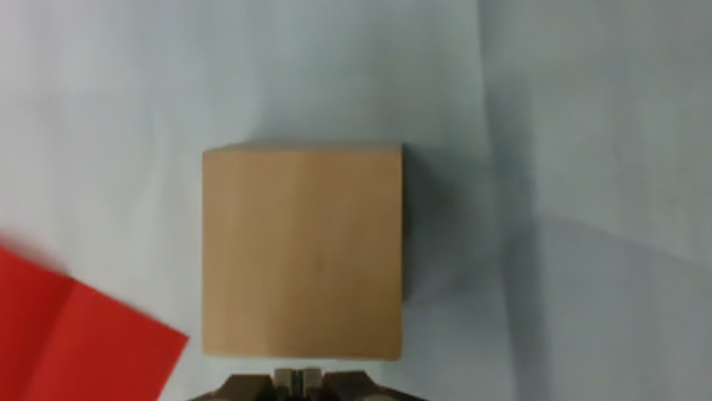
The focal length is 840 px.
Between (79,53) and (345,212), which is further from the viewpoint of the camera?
(79,53)

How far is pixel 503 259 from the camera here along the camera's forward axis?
0.984 feet

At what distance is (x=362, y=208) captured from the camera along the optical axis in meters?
0.238

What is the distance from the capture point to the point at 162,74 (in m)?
0.294

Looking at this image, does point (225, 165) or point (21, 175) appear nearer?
point (225, 165)

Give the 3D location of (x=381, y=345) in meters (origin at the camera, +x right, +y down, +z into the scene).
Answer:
(0.007, 0.041, 0.243)

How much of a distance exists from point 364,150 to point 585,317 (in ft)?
0.374

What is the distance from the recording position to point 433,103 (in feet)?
0.966

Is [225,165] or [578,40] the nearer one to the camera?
[225,165]

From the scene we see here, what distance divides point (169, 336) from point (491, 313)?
4.51 inches

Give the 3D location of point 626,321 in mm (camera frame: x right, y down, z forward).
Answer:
(93, 41, 302)

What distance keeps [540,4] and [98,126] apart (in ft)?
0.526

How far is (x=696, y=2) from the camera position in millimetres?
290

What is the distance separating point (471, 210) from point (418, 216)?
0.060 feet

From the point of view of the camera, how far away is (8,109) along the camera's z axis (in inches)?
11.66

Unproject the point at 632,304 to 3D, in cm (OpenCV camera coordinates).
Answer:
(9.5, 3.6, 30.1)

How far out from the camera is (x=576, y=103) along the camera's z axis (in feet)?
0.964

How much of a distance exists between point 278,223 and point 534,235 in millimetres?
103

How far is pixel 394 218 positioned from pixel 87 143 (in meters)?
0.124

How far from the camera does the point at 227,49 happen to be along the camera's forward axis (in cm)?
29.3

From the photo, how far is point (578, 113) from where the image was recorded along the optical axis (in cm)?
29.4
